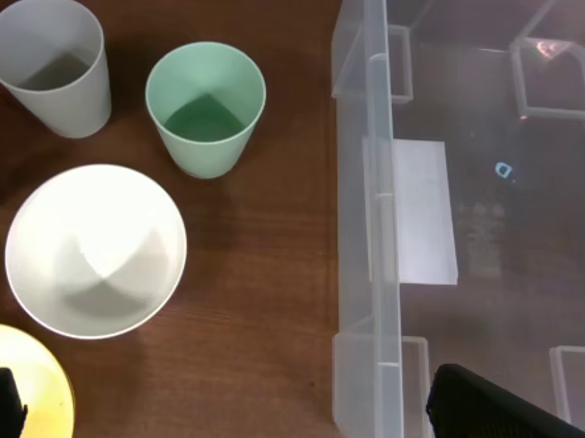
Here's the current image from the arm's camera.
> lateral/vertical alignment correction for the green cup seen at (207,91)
Getting the TCP in line with the green cup seen at (207,91) takes 2 cm to the left and 3 cm up.
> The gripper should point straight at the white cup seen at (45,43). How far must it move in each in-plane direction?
For the TCP to aim directly at the white cup seen at (45,43), the required in-plane correction is 14 cm to the left and 6 cm up.
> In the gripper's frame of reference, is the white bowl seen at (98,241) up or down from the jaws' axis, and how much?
In the gripper frame, the vertical correction needed to align with the white bowl seen at (98,241) is 8 cm down.
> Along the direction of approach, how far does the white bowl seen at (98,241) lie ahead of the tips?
In the gripper's forward direction, the gap from the tips to the white bowl measures 23 cm.
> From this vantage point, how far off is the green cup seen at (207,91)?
Looking through the camera, the green cup seen at (207,91) is about 33 cm away.
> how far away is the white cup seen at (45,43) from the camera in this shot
From the viewpoint of this photo, the white cup seen at (45,43) is 32 cm away.
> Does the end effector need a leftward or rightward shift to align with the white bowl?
The white bowl lies to the gripper's left.
